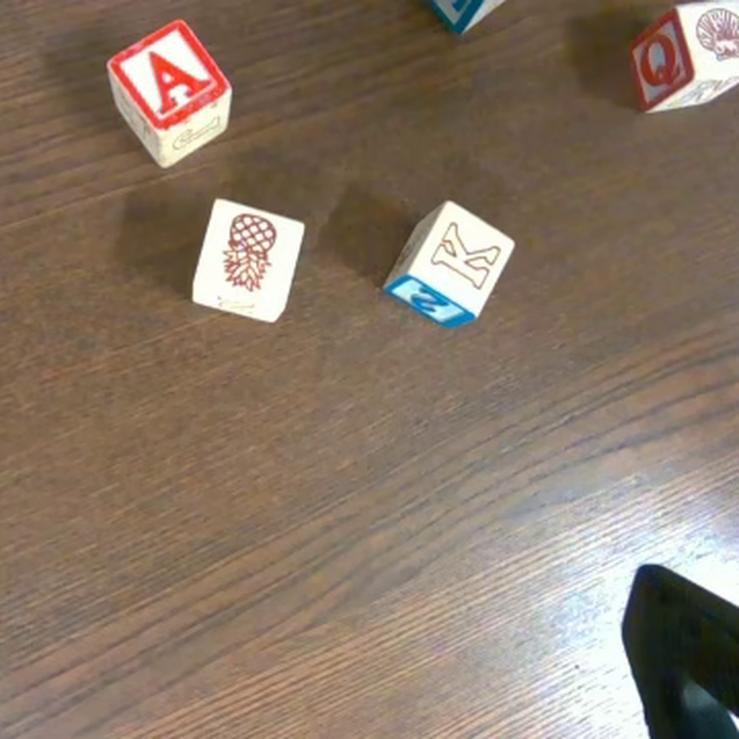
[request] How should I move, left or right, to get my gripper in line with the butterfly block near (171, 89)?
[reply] The answer is left.
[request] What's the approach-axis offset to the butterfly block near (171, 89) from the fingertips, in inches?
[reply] 6.5 in ahead.
